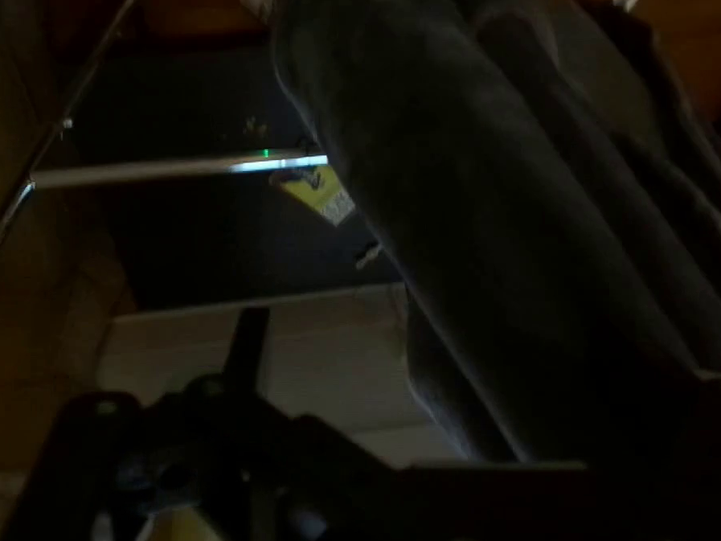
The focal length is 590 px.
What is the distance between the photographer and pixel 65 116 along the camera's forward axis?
0.71 m

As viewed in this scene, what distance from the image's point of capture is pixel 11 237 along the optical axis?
1.11m

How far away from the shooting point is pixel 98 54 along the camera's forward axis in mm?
882

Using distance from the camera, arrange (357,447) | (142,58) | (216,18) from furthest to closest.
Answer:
(216,18) → (142,58) → (357,447)

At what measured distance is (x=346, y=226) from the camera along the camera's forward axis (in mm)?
1232

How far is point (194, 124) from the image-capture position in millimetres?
1045

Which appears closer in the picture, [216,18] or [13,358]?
[13,358]

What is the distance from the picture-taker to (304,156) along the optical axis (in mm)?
640

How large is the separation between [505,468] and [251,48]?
3.251ft

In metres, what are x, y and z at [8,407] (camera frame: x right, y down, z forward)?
(-0.655, 0.255, 1.055)

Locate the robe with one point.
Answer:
(490, 190)

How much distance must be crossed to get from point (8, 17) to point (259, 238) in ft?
1.99

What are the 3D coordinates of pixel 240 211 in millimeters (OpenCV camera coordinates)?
(-242, -118, 1175)

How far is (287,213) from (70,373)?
0.56 m

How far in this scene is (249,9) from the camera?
135.7 cm

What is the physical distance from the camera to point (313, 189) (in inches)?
45.79

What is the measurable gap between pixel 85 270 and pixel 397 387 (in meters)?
0.85
